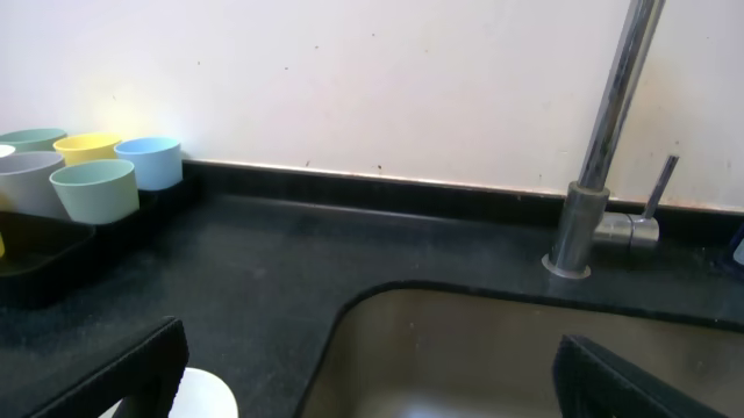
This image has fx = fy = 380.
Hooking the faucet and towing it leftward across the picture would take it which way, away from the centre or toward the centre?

Toward the centre.

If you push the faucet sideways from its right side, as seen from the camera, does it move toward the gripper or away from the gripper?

Toward the gripper.

